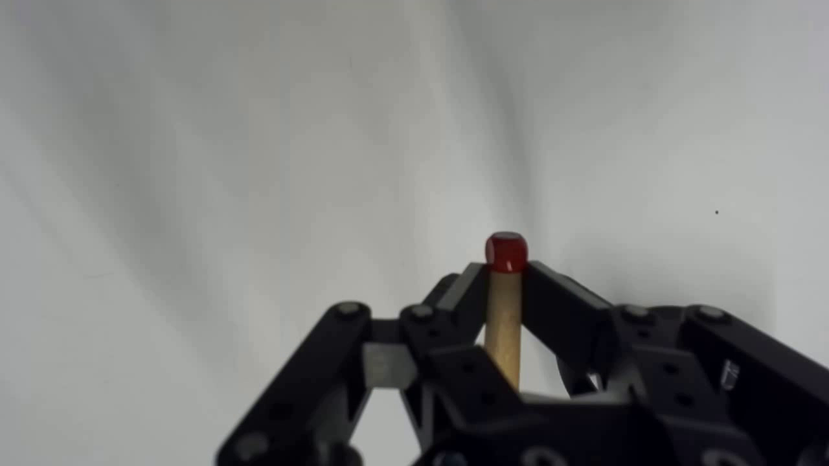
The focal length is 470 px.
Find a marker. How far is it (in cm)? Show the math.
Position in the image: (502, 317)
Edges: (487, 311), (521, 311)
Apparent size = 521 - 487 = 34 px
True size ≈ 1.2 cm
Depth = focal length * true size / apparent size = 470 * 1.2 / 34 = 16.6 cm
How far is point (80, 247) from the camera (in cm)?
33.3
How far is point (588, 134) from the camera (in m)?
0.25
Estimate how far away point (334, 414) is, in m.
0.10
